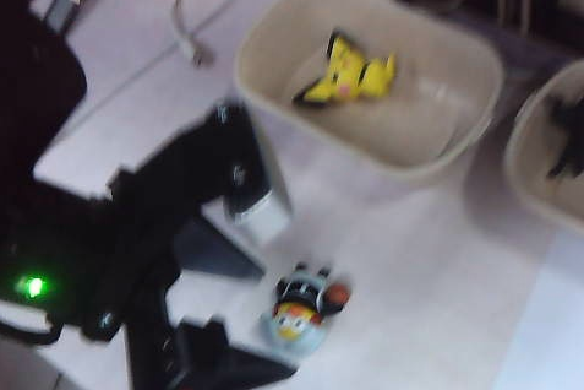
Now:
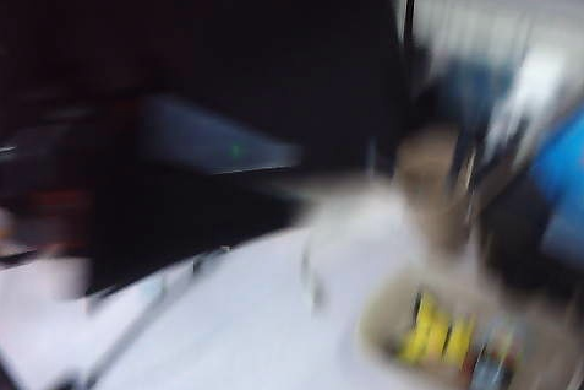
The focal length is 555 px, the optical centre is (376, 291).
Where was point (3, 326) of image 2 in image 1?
out of view
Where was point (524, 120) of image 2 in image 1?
out of view
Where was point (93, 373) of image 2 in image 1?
out of view
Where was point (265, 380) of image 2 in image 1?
hidden
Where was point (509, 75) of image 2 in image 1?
out of view
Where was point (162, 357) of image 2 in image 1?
hidden
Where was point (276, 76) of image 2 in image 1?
out of view
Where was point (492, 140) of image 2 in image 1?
out of view
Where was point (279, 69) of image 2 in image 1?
out of view
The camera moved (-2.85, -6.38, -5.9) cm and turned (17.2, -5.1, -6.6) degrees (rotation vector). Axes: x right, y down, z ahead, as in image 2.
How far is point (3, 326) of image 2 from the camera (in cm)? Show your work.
Same point in image 1: out of view, so can't triangulate
Estimated depth ≈ 66.4 cm
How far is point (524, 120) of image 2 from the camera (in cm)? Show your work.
Same point in image 1: out of view, so can't triangulate
Estimated depth ≈ 51.6 cm
